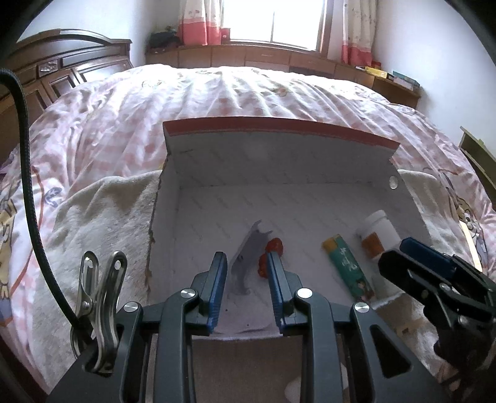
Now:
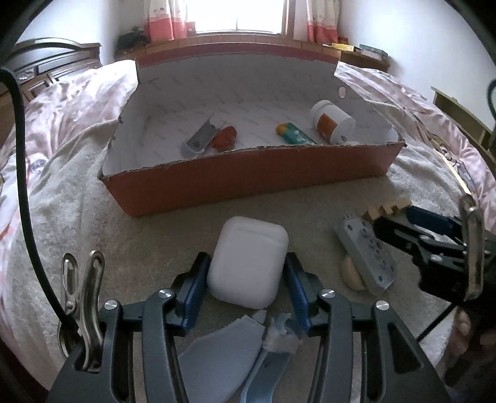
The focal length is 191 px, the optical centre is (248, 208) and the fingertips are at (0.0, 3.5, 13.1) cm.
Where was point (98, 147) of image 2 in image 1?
[121, 214]
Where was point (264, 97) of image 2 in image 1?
[313, 179]
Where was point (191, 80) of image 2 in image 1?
[235, 157]
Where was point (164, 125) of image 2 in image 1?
[199, 209]
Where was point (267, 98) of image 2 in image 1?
[316, 180]
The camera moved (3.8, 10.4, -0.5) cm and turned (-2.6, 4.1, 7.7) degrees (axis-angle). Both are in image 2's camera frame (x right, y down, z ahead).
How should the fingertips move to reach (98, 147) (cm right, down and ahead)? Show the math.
Same point in image 1: (121, 214)
Lens distortion: too large to triangulate
Depth by eye ≈ 18.8 cm
Right of the camera ≈ -20.1 cm
Down from the camera ≈ -8.1 cm
Offset = (right, down, depth) − fingertips = (-20.1, -8.1, 18.8) − (0.0, 3.5, 13.1) = (-20.1, -11.6, 5.7) cm
Between the fingers? no
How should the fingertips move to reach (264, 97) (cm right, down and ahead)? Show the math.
Same point in image 1: (313, 179)
Lens distortion: too large to triangulate
Depth by eye ≈ 24.5 cm
Right of the camera ≈ 2.3 cm
Down from the camera ≈ -16.2 cm
Offset = (right, down, depth) − fingertips = (2.3, -16.2, 24.5) − (0.0, 3.5, 13.1) = (2.3, -19.7, 11.4) cm
Between the fingers? no
